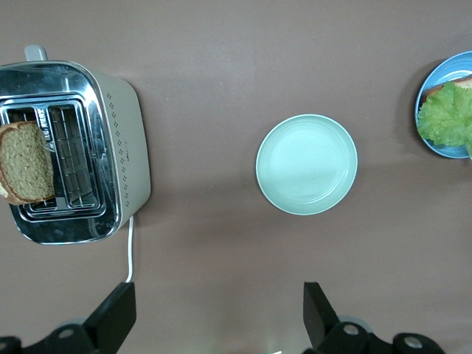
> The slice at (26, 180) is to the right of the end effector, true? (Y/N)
N.
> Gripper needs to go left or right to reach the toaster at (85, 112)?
left
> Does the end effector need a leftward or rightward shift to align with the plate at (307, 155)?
right
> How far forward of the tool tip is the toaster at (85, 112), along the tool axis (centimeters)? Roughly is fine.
22
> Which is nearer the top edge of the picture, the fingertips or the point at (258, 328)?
The fingertips.
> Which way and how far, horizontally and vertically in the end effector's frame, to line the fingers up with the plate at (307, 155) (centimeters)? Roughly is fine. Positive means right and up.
[15, 8]
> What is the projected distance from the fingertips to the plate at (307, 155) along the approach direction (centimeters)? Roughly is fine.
41
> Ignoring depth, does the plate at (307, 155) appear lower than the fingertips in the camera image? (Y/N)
N.
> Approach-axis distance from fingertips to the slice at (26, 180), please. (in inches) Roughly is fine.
8
